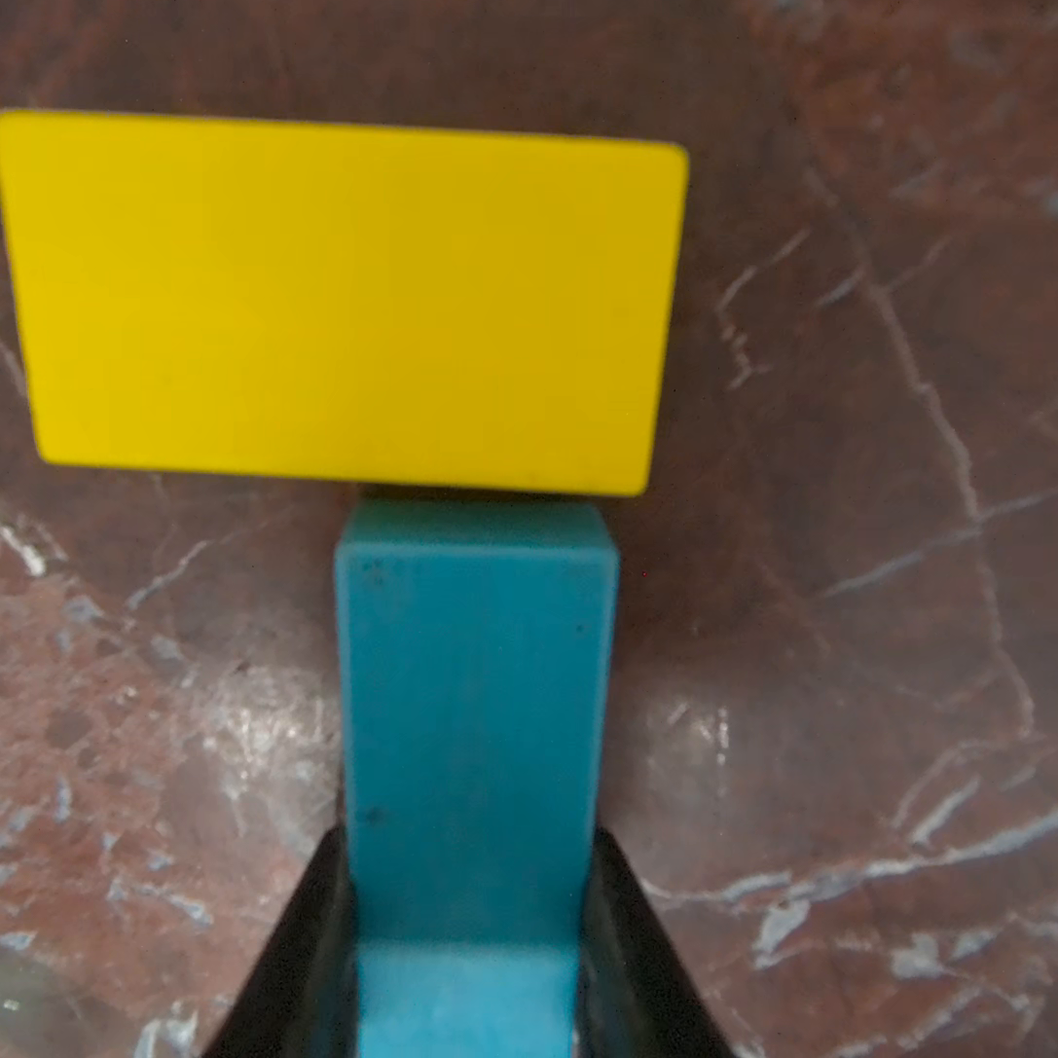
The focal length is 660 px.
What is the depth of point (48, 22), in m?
0.067
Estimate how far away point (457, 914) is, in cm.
7.9
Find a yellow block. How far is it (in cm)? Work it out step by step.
Position in the image: (304, 299)
Endpoints: (15, 286), (667, 320)
Apparent span = √((667 − 15)² + (320 − 286)²) = 653 px
Actual span ≈ 6.0 cm
Distance = focal length × actual span / apparent span = 660 × 6.0 / 653 = 6.1 cm
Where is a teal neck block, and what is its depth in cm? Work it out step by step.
Position in the image: (473, 587)
Endpoints: (346, 779), (597, 779)
Apparent span = 597 − 346 = 251 px
Actual span ≈ 2.8 cm
Distance = focal length × actual span / apparent span = 660 × 2.8 / 251 = 7.4 cm
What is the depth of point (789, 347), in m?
0.075
